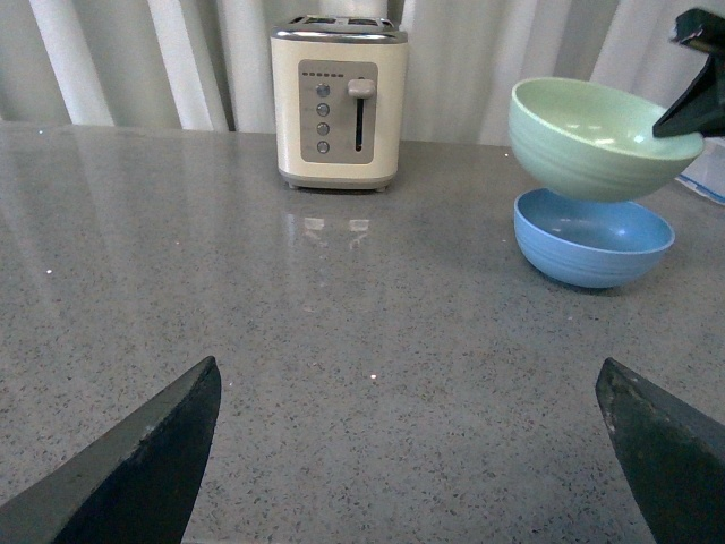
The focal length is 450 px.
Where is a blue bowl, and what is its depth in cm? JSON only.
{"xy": [582, 229], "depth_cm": 46.1}
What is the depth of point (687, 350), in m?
0.342
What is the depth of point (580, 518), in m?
0.222
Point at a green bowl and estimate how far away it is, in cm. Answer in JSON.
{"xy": [620, 155], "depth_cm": 30.2}
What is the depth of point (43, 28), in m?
0.706
